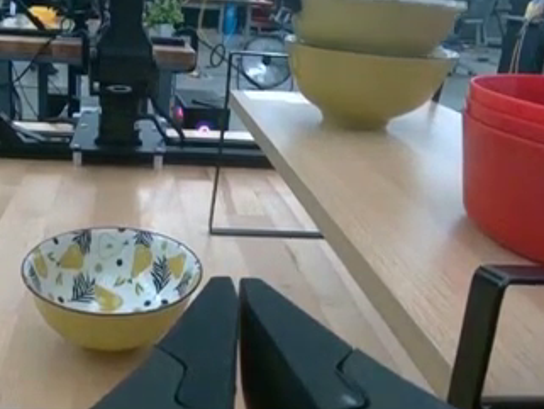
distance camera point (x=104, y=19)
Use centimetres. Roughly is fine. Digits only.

65

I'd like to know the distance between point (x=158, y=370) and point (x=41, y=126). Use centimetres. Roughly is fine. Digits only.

76

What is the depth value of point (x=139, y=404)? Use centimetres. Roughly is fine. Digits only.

6

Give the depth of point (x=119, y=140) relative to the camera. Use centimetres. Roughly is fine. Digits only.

72

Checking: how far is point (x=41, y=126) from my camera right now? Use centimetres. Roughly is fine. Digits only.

75

